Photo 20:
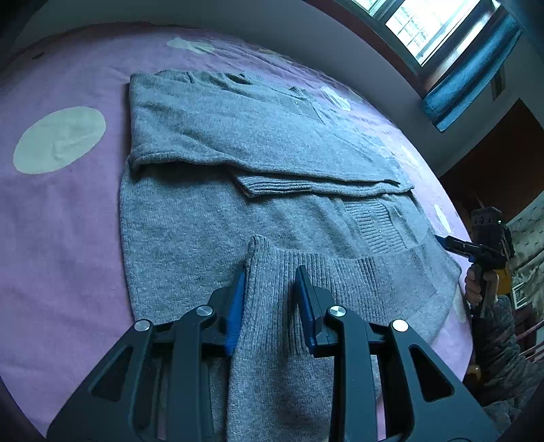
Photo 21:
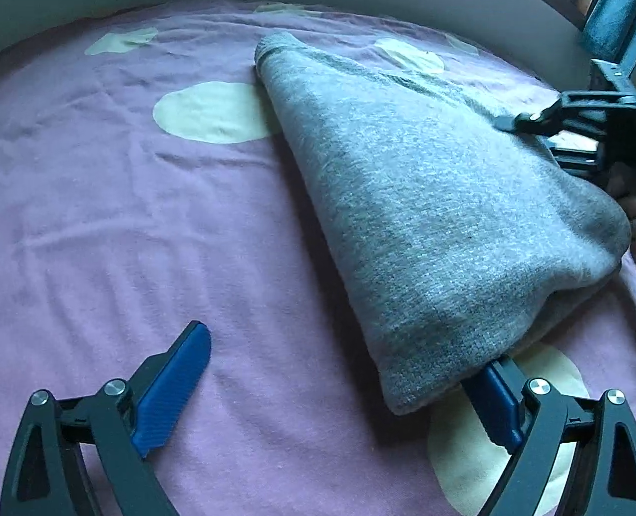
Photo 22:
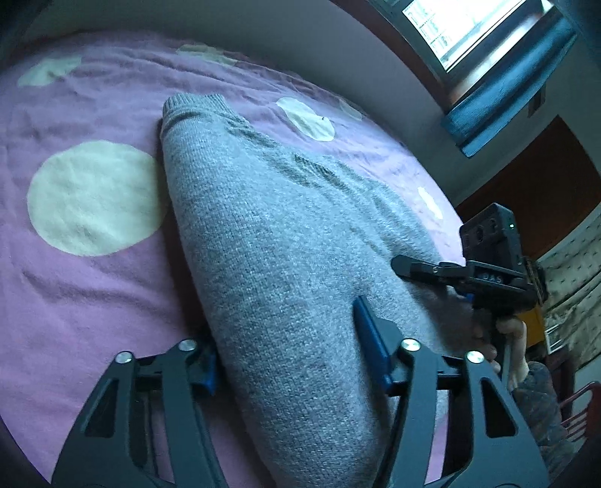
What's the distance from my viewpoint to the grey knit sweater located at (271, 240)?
9.2 cm.
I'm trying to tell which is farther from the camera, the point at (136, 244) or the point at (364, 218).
The point at (364, 218).
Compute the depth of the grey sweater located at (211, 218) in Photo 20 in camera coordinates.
13.0 cm.
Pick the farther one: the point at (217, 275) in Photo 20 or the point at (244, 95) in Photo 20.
The point at (244, 95) in Photo 20.
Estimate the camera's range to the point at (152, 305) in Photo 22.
9.2 cm.
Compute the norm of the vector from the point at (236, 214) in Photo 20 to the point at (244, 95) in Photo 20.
19.6 cm.
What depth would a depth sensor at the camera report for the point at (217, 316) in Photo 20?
7.5 cm.
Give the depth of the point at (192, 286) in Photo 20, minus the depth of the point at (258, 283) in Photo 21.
-2.9 cm.
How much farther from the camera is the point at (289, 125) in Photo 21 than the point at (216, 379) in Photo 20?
8.3 cm.
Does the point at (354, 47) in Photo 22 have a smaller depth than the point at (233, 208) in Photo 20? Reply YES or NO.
NO.
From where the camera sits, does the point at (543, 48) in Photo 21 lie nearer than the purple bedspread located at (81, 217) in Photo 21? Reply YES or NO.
NO.
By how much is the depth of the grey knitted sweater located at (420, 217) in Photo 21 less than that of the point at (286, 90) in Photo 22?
22.1 cm.
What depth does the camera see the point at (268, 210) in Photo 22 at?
10.5 cm.
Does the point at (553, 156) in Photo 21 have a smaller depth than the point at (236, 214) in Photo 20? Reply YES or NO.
NO.
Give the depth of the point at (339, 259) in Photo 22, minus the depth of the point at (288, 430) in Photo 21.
2.7 cm.
